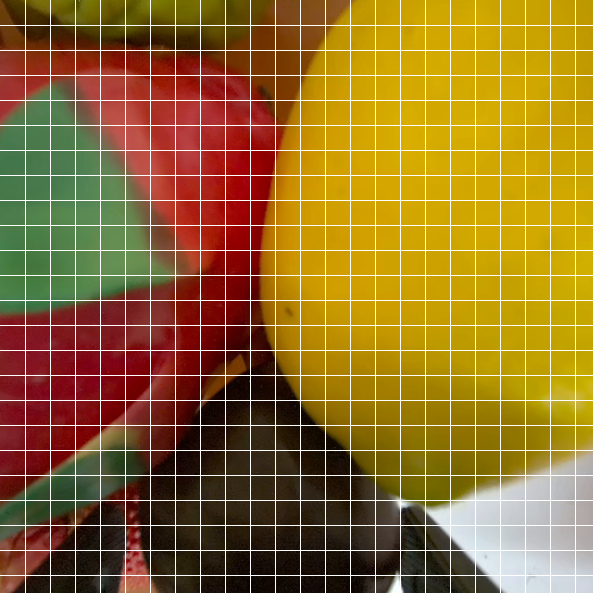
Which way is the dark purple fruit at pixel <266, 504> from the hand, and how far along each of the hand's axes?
right 0.001 m / up 0.032 m / back 0.018 m
